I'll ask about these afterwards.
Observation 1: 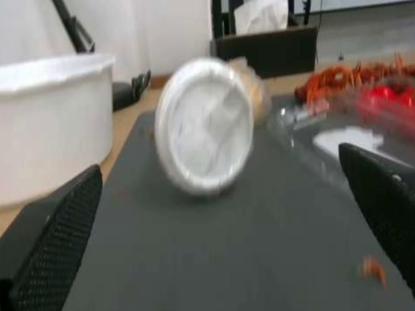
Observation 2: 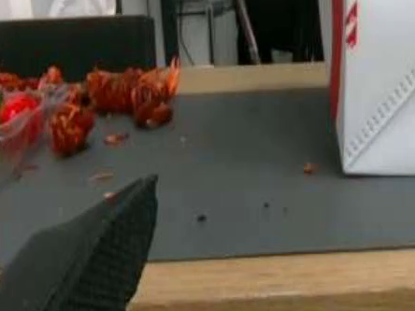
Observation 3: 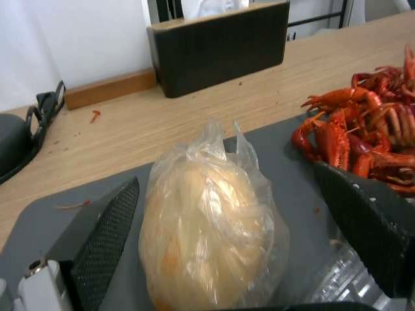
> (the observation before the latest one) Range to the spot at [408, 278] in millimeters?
187 millimeters
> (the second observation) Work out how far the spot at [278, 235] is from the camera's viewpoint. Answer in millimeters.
242 millimeters
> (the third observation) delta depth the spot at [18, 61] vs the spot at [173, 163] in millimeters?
224 millimeters
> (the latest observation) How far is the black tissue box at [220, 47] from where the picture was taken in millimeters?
325 millimeters
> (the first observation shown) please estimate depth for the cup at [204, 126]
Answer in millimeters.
233 millimeters
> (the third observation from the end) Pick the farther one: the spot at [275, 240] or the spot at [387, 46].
The spot at [387, 46]
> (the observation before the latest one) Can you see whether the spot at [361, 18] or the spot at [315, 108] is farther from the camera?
The spot at [315, 108]
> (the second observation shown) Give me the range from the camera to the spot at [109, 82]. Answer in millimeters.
562 millimeters
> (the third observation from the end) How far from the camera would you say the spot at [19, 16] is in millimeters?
645 millimeters
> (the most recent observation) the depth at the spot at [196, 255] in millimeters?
96 millimeters
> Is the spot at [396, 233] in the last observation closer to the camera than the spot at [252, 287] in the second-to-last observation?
Yes
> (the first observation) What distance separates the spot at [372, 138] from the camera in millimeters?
299 millimeters
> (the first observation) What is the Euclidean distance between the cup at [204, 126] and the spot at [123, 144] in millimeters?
193 millimeters
